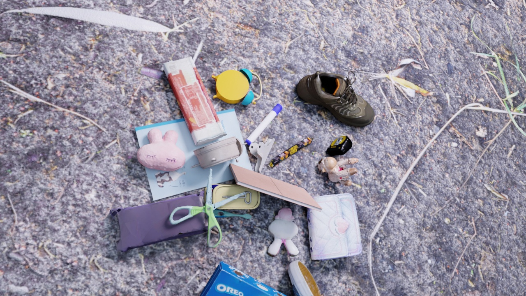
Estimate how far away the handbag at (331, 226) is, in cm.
95.6
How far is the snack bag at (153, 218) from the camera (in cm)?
83.0
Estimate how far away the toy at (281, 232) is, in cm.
92.8
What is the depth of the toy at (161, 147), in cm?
87.0
